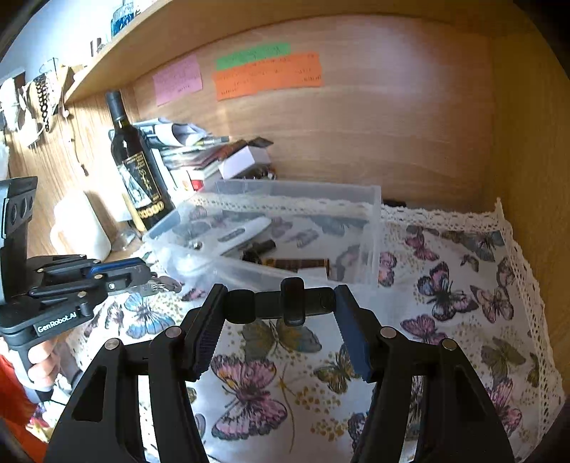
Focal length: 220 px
The dark wine bottle @ <137, 171>: less than 70 centimeters from camera?
Yes.
Can you see whether the dark brown bar @ <298, 264> or the butterfly cloth @ <445, 321> is farther from the camera?
I'd go with the dark brown bar.
Give me the depth of the white thermometer @ <246, 228>.
The white thermometer @ <246, 228> sits about 30.5 centimeters away.
